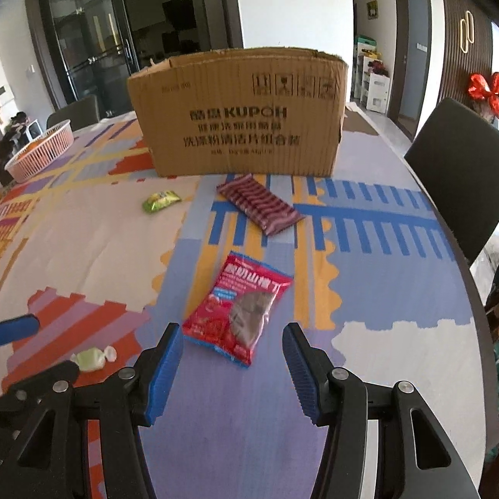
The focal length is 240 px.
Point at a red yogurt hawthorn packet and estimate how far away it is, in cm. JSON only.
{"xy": [228, 321], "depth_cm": 15.9}
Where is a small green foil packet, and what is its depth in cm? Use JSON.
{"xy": [162, 200], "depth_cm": 25.1}
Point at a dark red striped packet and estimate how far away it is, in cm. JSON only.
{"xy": [251, 198], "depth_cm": 24.1}
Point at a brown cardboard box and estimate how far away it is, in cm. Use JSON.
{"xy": [251, 109], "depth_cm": 20.5}
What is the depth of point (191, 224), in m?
0.24
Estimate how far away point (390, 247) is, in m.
0.20
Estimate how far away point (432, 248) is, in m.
0.19
